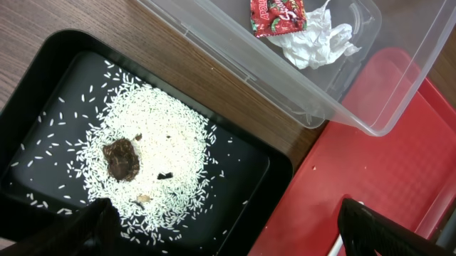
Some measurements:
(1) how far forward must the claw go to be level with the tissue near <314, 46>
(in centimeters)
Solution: Approx. 18.7cm.
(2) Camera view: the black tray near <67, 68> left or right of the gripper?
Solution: Hmm, left.
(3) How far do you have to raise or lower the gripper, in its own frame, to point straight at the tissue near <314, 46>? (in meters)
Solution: You'd move 0.043m up.
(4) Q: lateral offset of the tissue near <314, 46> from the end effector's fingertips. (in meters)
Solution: Just about 0.092m to the right.
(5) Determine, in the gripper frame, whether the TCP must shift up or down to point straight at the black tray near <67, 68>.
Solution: The gripper should go up.
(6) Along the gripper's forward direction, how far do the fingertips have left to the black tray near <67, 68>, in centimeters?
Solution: The black tray near <67, 68> is 15.1cm ahead.
